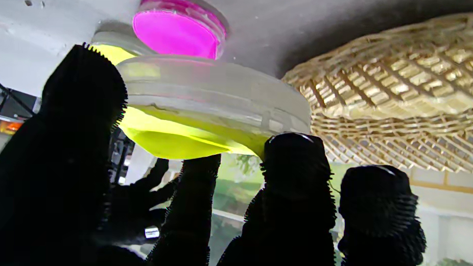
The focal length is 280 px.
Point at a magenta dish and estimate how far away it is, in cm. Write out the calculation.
Pixel: (178, 28)
Edge pixels: (133, 20), (225, 32)
Size in the image = √((225 − 133)² + (32 − 20)²) = 93 px
Physical size ≈ 8.7 cm
Depth = focal length × physical size ÷ size in the image = 280 × 8.7 ÷ 93 = 26.2 cm
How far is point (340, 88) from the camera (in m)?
0.22
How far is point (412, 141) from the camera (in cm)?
34.6
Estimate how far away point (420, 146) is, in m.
0.34
